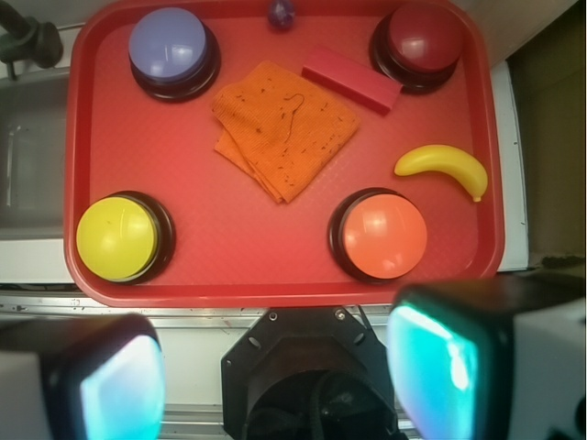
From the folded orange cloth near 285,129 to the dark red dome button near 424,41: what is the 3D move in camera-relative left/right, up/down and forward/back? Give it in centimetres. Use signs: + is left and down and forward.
(-12.6, -8.0, -1.4)

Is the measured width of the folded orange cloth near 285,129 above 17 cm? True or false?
False.

